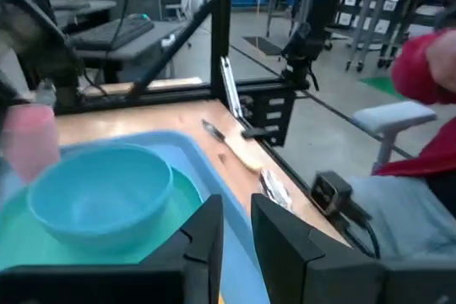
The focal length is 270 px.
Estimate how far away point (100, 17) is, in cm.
126.3
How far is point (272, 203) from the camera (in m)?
0.096
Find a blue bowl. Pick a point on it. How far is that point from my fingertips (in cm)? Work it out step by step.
Where the fingertips would meet: at (233, 202), depth ≈ 11.0 cm
Blue bowl: at (98, 197), depth ≈ 35.1 cm
Forward = object depth - fingertip depth = 35.1 - 11.0 = 24.1 cm
Right of the fingertips ≈ -15.2 cm
Down from the fingertips ≈ 3.5 cm
Total distance = √(forward² + right² + down²) = √(24.1² + (-15.2)² + 3.5²) = 28.7 cm
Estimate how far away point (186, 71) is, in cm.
295.2
